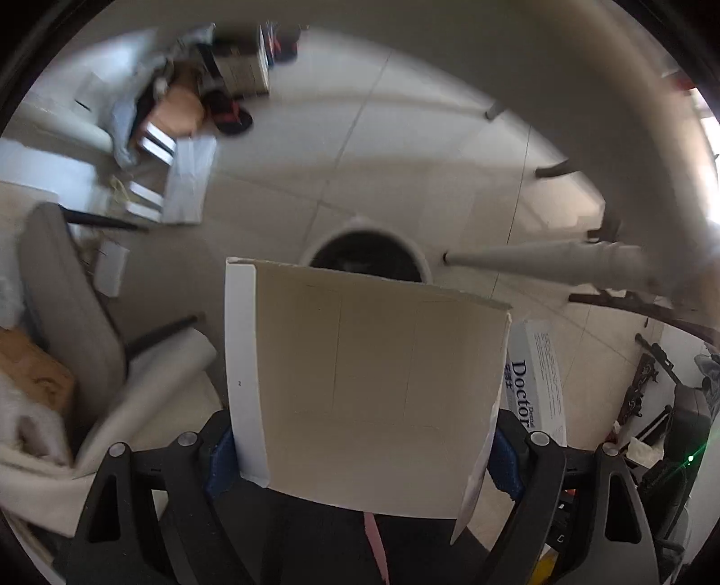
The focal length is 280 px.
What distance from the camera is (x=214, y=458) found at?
65 mm

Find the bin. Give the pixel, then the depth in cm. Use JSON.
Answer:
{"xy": [369, 252], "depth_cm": 60.4}

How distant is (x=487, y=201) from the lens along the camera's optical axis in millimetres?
769

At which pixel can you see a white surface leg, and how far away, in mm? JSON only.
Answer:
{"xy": [540, 266], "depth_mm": 394}

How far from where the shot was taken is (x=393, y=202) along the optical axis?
2.374ft

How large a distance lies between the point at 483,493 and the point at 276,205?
4.515 ft

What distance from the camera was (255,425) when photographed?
0.078 meters

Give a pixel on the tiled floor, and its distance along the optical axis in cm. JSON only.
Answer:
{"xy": [405, 149], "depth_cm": 70.6}

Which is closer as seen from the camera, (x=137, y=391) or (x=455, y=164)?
(x=137, y=391)

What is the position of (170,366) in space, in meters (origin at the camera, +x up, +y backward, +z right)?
(-0.125, -0.452, -0.392)

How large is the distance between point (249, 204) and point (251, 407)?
709 mm

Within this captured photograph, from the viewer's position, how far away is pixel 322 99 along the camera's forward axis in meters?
0.645

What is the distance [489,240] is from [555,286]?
36.5 cm

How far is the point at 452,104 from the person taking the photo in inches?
27.77

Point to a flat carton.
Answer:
[374,387]

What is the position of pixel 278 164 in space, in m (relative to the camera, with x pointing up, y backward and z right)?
(0.384, -0.657, -0.230)

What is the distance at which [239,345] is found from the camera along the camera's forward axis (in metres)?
0.077

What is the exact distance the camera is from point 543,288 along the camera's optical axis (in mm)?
853

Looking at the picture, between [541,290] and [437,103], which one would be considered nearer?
[437,103]

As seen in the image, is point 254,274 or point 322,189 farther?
point 322,189

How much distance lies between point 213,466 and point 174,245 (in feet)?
2.574
